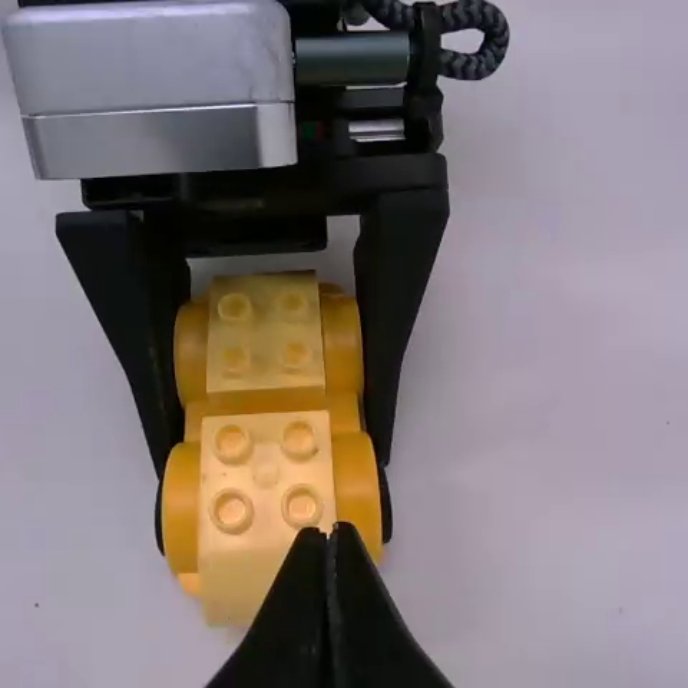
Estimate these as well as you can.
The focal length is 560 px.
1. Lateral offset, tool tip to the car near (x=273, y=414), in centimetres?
left 1.4 cm
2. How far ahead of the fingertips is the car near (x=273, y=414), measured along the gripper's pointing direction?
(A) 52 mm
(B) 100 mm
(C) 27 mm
A
